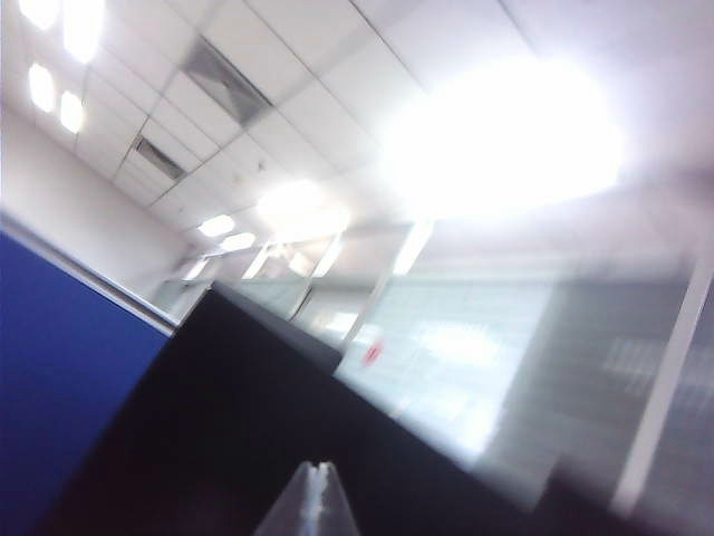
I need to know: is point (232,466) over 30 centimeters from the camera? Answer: yes
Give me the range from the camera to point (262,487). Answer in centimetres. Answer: 55.9
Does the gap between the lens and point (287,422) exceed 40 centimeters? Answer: yes
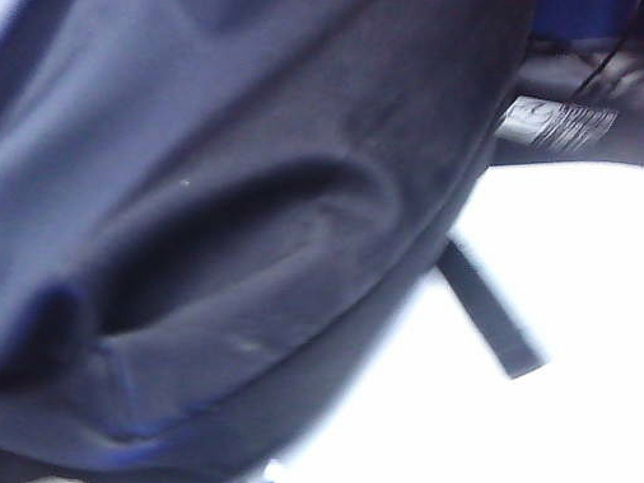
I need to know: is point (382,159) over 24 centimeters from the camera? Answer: no
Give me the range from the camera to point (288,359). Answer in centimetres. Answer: 17.6
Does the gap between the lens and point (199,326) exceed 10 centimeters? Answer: yes
